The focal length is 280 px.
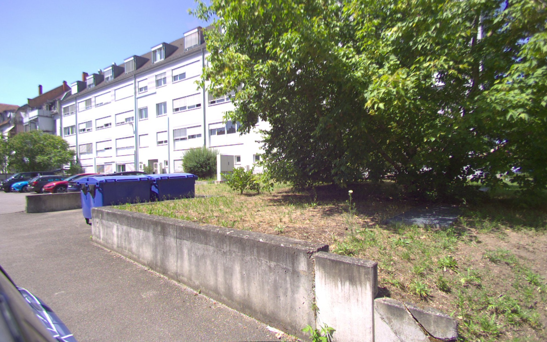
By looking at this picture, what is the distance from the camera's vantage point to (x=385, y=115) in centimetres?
428

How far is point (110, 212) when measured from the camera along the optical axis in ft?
17.1

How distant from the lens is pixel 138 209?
5304mm

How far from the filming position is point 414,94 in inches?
135

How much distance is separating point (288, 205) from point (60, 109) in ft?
175

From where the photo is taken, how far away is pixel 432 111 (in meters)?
3.99

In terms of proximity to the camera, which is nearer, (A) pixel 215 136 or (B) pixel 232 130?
(A) pixel 215 136

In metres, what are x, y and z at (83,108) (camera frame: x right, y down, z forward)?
(-27.10, -8.76, 41.38)

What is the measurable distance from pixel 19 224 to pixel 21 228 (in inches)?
35.0

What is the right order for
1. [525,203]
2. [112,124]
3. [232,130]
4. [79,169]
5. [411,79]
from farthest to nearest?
1. [79,169]
2. [112,124]
3. [232,130]
4. [525,203]
5. [411,79]

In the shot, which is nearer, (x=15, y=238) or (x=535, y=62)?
(x=535, y=62)

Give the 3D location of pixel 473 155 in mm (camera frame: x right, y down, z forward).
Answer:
(3579, -252, 4992)

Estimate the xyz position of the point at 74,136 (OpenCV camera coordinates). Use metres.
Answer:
(-29.21, -4.91, 42.66)

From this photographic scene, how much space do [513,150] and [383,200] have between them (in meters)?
2.28

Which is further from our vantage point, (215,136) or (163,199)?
(215,136)

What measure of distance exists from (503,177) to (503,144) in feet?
1.76

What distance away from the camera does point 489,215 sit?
151 inches

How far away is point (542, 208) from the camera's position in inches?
174

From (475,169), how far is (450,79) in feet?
8.72

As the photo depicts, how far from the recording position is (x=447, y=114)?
381cm

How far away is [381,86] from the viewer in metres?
3.22

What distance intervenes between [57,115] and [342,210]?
178ft

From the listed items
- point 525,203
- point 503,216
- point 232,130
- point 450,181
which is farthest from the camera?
point 232,130
